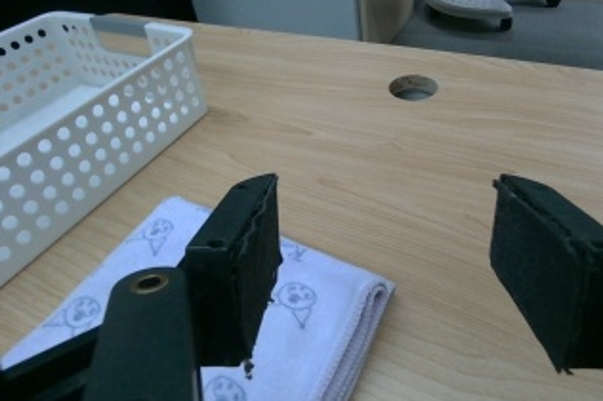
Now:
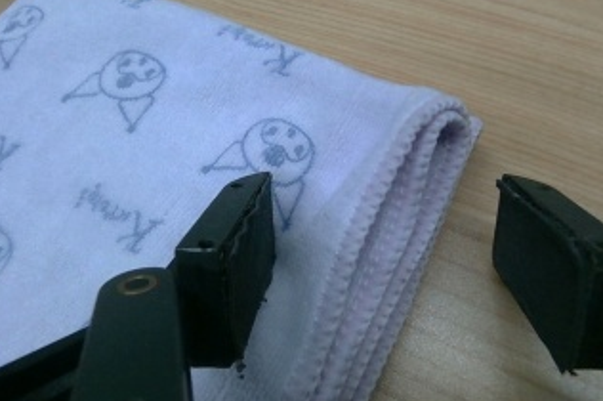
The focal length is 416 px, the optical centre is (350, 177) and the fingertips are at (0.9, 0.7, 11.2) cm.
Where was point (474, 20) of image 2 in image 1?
[396, 223]
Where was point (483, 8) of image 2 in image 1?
[401, 217]
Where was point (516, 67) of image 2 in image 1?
[416, 251]
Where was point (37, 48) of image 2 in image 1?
[171, 244]
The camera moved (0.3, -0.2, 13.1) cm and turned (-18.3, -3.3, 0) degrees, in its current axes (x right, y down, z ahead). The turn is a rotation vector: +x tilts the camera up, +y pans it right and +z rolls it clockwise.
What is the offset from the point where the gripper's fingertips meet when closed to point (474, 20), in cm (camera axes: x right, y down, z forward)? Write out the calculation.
Match in image 1: (396, 223)
Lens distortion: small
Corrected for the turn = (396, 223) rotated by (18.3, 3.3, 0) degrees = (422, 88)
Shift in y = 88 − 20 = 68 px
Pixels from centre = 88 − 177 = -89 px
Depth = (focal length × move down − pixels from centre × move ahead) ÷ shift = (416 × (-0.2) − (-89) × 13.1) ÷ 68 = (-83.2 − (-1165.9)) ÷ 68 = 1082.7 ÷ 68 = 15.9 cm
Right of the camera = (x − centre x) × depth ÷ focal length = (474 − 350) × 15.9 ÷ 416 = 4.7 cm
Down from the camera = (y − centre y) × depth ÷ focal length = (20 − 177) × 15.9 ÷ 416 = -6.0 cm
Offset = (right, down, depth) − fingertips = (4.7, -6.0, 15.9) − (0.9, 0.7, 11.2) = (3.8, -6.7, 4.7) cm
Is that point where the fingertips would close? no
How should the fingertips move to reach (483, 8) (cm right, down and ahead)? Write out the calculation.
Match in image 1: (401, 217)
Lens distortion: small
Corrected for the turn = (401, 217) rotated by (18.3, 3.3, 0) degrees = (427, 82)
Shift in y = 82 − 8 = 74 px
Pixels from centre = 82 − 177 = -95 px
Depth = (focal length × move down − pixels from centre × move ahead) ÷ shift = (416 × (-0.2) − (-95) × 13.1) ÷ 74 = (-83.2 − (-1244.5)) ÷ 74 = 1161.3 ÷ 74 = 15.7 cm
Right of the camera = (x − centre x) × depth ÷ focal length = (483 − 350) × 15.7 ÷ 416 = 5.0 cm
Down from the camera = (y − centre y) × depth ÷ focal length = (8 − 177) × 15.7 ÷ 416 = -6.4 cm
Offset = (right, down, depth) − fingertips = (5.0, -6.4, 15.7) − (0.9, 0.7, 11.2) = (4.1, -7.1, 4.5) cm
Is that point where the fingertips would close? no
